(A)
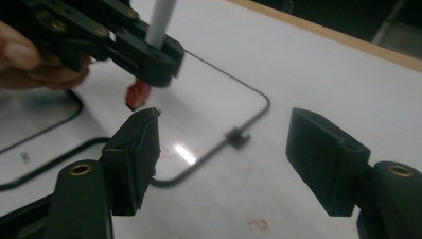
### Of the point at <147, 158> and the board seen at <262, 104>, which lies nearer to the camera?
That's the point at <147, 158>.

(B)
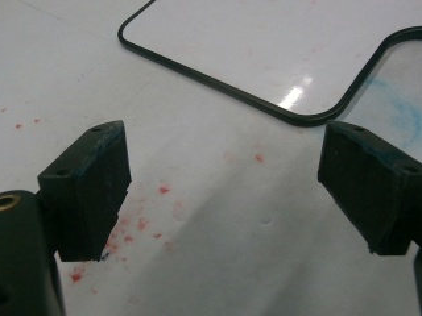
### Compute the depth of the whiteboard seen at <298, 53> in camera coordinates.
Somewhere near 156 mm.

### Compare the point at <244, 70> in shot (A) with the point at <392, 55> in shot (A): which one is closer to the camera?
The point at <244, 70> in shot (A), it seems.

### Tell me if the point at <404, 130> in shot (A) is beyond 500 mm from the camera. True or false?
False

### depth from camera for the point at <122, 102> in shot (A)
The camera is 241 mm from the point at <122, 102> in shot (A).

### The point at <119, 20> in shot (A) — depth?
Approximately 162 mm.

